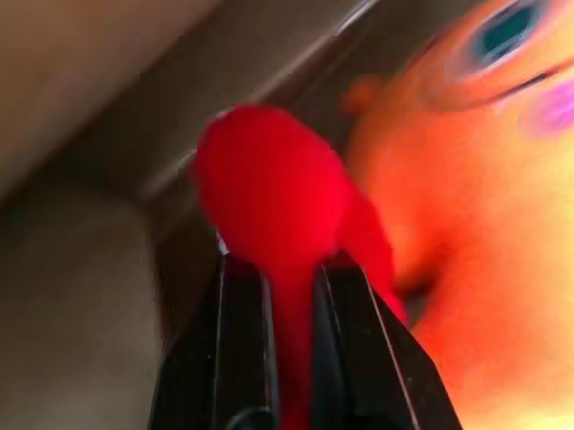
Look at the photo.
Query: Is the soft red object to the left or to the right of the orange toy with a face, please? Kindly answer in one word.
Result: Left
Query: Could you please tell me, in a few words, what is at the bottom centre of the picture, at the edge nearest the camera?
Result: Dark gripper fingers
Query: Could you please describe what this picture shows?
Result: A blurry close-up shows a dark gripper at a soft red object, with an orange plush-like toy with a face beside it and brownish surfaces around them.
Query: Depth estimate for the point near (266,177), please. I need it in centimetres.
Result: Approximately 9.6 centimetres.
